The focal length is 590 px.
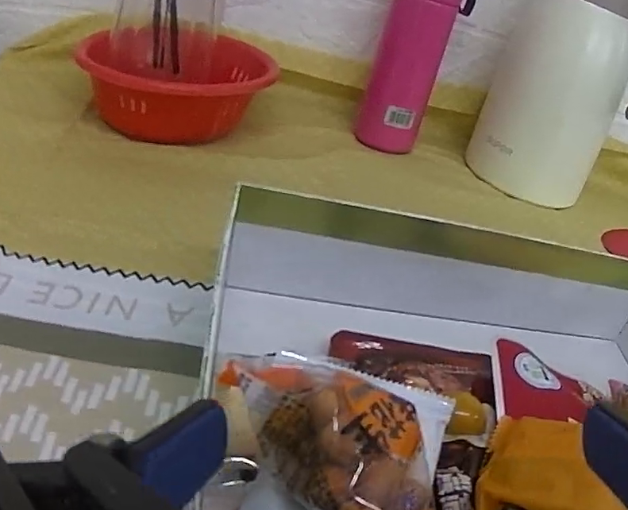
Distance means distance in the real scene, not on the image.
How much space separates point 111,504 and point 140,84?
15.60 inches

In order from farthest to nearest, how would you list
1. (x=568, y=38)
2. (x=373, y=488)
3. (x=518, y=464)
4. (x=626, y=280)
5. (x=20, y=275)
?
(x=568, y=38) → (x=626, y=280) → (x=20, y=275) → (x=518, y=464) → (x=373, y=488)

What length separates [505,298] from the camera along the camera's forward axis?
351 millimetres

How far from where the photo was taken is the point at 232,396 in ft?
0.592

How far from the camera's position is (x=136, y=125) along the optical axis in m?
0.465

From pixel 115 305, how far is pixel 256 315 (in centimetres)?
8.0

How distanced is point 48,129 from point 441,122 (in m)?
0.404

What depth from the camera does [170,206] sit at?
405 mm

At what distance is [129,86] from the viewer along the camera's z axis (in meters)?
0.425

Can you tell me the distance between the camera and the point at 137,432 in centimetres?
24.9

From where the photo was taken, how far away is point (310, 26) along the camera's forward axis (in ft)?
1.924

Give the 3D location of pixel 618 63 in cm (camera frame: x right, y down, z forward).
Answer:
(28.2, -18.5, 48.7)

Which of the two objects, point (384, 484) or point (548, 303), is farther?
point (548, 303)

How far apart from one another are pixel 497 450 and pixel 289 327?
0.446 feet

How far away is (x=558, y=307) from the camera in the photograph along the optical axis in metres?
0.357

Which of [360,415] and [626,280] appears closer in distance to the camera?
[360,415]

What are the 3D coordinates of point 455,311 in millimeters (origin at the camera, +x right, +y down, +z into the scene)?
(86, 34, 355)

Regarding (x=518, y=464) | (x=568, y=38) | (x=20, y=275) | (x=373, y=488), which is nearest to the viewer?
(x=373, y=488)

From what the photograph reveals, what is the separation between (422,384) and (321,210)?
0.344 ft

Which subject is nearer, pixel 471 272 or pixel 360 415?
pixel 360 415

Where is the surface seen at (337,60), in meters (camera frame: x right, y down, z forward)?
(0.021, -0.203, 0.598)

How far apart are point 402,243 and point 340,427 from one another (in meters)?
0.177

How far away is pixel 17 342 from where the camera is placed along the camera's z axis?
27.3cm
